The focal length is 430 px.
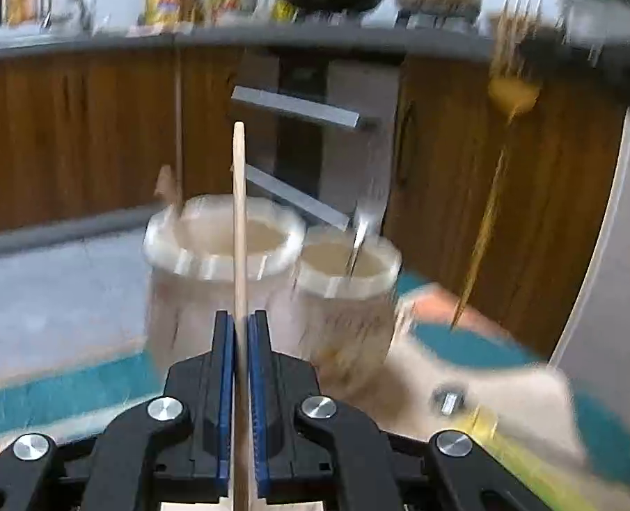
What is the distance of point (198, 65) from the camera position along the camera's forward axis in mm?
1294

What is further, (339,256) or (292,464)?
(339,256)

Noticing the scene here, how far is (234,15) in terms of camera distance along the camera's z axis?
5.092 feet

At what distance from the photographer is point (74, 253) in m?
1.382

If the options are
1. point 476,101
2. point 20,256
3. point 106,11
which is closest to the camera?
point 476,101

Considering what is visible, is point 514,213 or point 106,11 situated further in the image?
point 106,11

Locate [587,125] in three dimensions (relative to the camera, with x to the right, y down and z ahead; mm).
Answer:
(373, -160, 471)

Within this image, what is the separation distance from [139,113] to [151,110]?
48mm

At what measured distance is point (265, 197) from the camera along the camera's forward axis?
1142 mm

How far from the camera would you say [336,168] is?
89.9cm

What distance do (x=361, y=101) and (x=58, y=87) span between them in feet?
3.494

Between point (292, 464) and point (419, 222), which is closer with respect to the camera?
point (292, 464)

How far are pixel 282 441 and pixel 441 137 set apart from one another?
2.212ft

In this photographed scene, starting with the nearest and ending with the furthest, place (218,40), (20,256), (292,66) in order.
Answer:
1. (292,66)
2. (218,40)
3. (20,256)

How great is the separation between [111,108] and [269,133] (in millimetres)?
693

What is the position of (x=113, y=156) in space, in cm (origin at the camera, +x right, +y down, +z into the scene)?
(-73.2, -36.4, 141.9)

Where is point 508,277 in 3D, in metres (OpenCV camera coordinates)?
(0.309, 0.039, 0.632)

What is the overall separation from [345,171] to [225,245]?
0.659 metres

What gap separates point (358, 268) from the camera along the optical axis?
0.316 meters

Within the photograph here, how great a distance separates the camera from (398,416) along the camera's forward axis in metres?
0.290

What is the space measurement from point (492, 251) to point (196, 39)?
111.6 centimetres

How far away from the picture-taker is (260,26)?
36.69 inches

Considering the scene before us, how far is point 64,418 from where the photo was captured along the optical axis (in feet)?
0.769
